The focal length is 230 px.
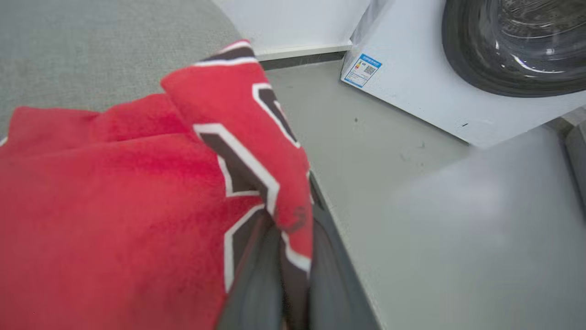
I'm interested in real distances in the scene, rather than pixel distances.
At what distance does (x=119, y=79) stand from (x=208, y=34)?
0.097 m

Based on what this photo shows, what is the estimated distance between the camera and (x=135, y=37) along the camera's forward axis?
18.8cm

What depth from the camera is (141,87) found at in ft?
0.552

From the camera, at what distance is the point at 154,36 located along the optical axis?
0.195 meters

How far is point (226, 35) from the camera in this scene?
0.744 ft

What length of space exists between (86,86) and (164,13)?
111 millimetres

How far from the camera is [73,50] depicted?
16.4cm

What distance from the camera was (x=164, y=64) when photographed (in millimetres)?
185

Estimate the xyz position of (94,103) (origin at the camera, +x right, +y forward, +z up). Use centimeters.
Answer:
(-13.8, 15.2, 4.0)

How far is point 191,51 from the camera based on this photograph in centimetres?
20.2

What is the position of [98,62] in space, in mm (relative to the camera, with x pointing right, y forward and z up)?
(-149, 166, 76)

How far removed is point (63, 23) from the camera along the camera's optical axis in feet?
0.564
